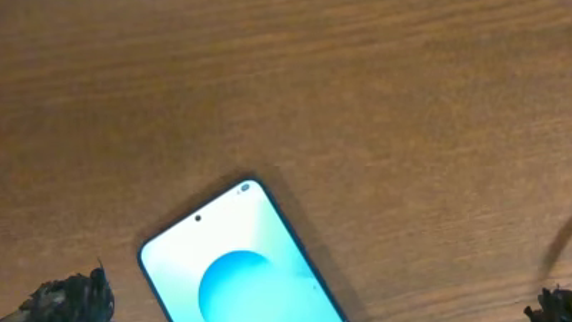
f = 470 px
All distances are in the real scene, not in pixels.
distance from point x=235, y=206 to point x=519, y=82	16.4 centimeters.
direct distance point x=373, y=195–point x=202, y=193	9.1 centimeters.
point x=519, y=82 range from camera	23.7 centimeters.
